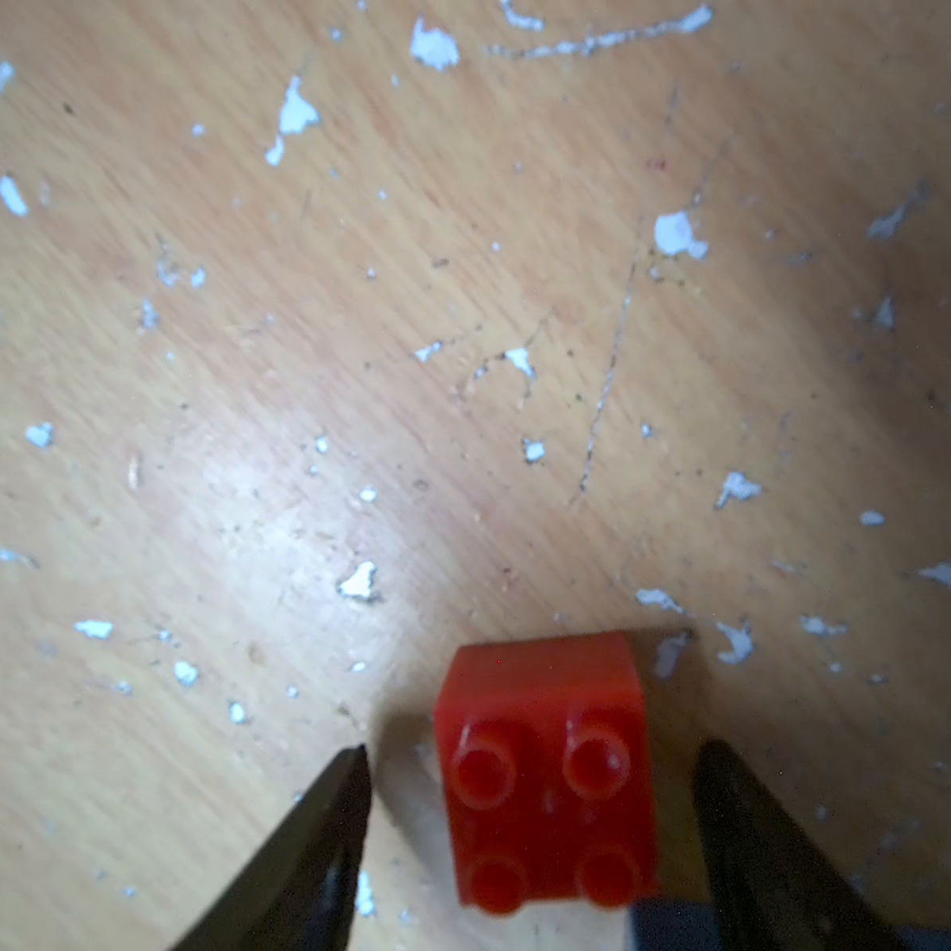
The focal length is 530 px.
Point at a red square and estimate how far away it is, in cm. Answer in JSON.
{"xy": [543, 704], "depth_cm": 7.8}
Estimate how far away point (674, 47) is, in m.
0.086
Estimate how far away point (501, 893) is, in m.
0.078
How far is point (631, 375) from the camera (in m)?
0.092
